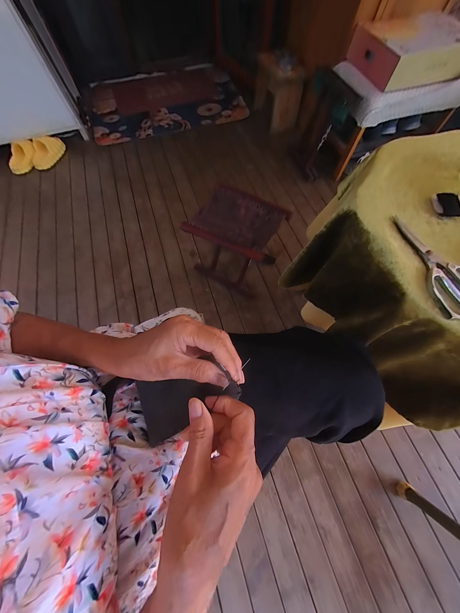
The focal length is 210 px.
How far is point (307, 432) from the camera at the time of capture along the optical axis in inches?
11.72

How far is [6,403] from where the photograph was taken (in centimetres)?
15.9

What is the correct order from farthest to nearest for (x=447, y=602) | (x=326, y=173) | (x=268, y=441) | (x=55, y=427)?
(x=326, y=173) > (x=447, y=602) > (x=268, y=441) > (x=55, y=427)

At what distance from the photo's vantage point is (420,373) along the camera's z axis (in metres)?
0.430

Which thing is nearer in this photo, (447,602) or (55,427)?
(55,427)

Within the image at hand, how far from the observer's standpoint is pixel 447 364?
35.8 centimetres

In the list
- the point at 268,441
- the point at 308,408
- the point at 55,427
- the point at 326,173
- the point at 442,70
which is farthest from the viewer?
the point at 326,173

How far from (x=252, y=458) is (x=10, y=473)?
17.4 centimetres

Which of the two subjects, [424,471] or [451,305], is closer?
[451,305]

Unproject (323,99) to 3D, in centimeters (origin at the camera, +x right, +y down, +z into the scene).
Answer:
(47.4, -105.5, 105.9)

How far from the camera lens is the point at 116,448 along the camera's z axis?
0.218 meters

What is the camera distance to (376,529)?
635 mm

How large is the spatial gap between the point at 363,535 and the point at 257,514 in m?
0.321

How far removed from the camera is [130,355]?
203mm

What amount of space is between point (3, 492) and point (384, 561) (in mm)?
980

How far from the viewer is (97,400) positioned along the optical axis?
21.6 cm

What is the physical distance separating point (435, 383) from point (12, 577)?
1.990 feet

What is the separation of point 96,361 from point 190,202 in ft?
3.514

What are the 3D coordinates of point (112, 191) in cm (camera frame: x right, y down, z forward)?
(-56.9, -55.9, 101.0)

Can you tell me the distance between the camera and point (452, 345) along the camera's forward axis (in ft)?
0.985

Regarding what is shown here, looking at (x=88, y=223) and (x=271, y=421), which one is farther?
(x=88, y=223)

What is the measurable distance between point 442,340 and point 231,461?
0.340m

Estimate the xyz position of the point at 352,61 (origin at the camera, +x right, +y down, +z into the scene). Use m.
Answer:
(0.561, -1.128, 0.957)
